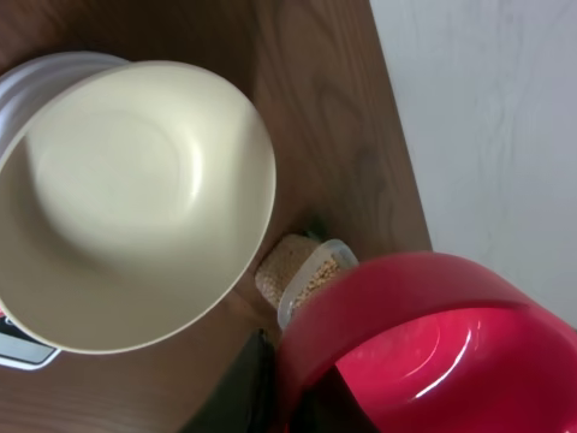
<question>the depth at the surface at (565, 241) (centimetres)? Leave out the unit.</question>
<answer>56.4</answer>
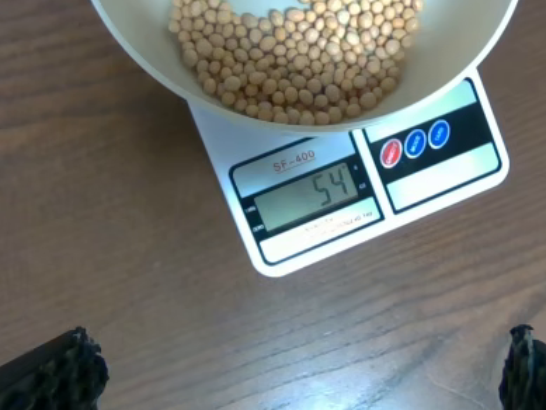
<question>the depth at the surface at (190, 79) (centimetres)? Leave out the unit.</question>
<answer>23.8</answer>
